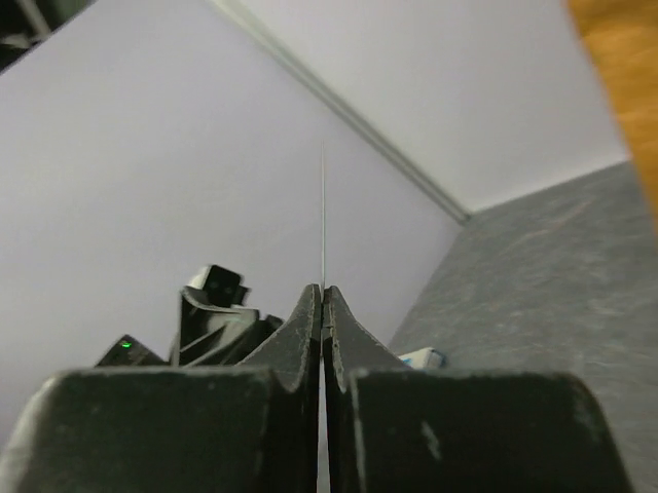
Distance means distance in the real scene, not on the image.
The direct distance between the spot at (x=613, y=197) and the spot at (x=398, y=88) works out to 44 centimetres.
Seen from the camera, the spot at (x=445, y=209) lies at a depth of 99 centimetres.
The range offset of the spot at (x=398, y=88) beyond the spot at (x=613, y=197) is 26 centimetres.
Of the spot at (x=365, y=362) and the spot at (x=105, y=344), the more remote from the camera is the spot at (x=105, y=344).
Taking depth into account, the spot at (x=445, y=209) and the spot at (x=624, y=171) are 44 centimetres apart.
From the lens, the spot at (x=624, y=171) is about 57 centimetres away.
